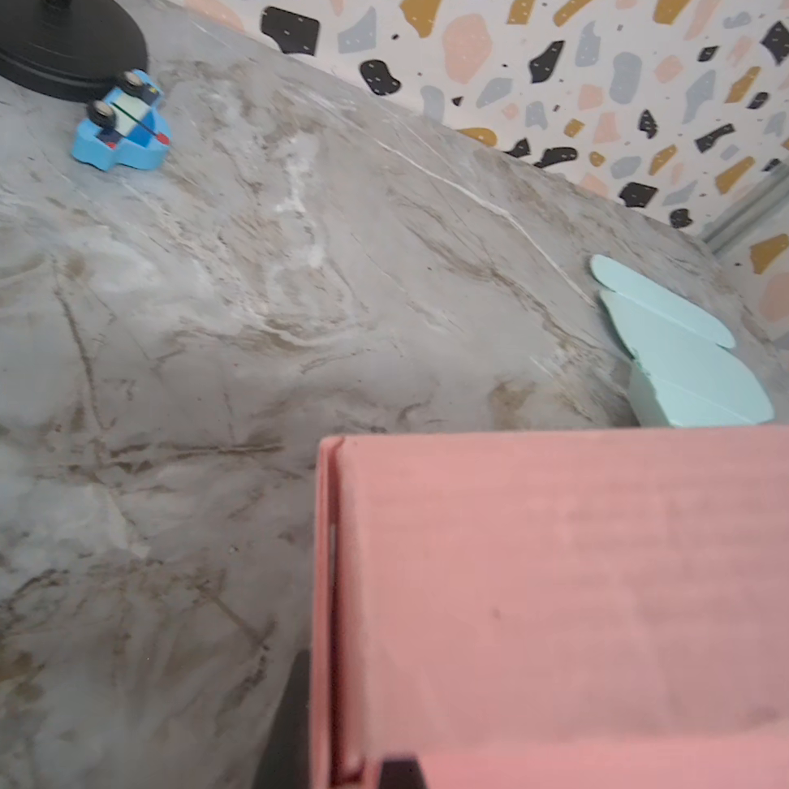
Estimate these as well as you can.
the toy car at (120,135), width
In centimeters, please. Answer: around 4.7 cm
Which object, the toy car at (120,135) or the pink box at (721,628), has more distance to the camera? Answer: the toy car
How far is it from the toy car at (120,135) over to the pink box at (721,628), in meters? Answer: around 0.327 m
